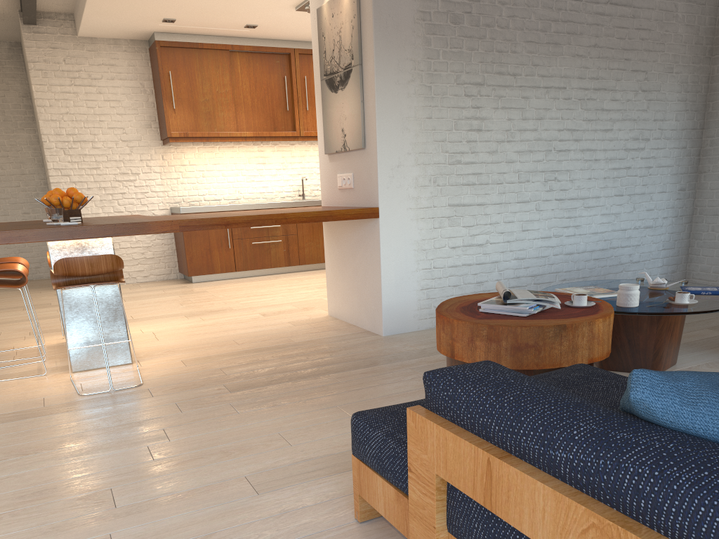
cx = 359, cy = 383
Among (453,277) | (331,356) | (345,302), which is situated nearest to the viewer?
(331,356)

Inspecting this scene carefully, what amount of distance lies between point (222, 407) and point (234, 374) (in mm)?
596

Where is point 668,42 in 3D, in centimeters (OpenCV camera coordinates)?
(254, -280, 503)

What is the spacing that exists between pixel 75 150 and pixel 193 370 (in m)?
4.84

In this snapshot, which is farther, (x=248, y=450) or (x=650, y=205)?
(x=650, y=205)

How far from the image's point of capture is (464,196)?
4.53 meters

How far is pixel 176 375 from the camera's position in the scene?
149 inches

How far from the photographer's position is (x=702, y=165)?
18.2 ft

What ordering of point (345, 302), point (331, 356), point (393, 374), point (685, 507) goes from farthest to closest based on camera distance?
1. point (345, 302)
2. point (331, 356)
3. point (393, 374)
4. point (685, 507)

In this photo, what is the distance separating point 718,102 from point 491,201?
2.47 metres

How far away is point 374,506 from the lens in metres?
1.89

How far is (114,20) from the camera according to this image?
6340 mm

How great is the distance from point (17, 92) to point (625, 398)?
937 centimetres

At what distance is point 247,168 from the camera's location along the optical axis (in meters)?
8.12

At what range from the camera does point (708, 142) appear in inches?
215

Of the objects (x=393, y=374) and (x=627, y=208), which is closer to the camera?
(x=393, y=374)

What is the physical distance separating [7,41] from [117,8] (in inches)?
118

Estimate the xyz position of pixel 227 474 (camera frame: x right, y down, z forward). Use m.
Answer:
(-0.52, 0.36, 2.42)

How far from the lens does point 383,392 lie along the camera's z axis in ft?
10.8

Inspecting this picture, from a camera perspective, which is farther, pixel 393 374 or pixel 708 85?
pixel 708 85

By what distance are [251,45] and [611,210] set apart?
482cm

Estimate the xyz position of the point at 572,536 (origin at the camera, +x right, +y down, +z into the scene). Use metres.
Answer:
(0.37, 0.27, 1.06)

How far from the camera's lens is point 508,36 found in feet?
14.3
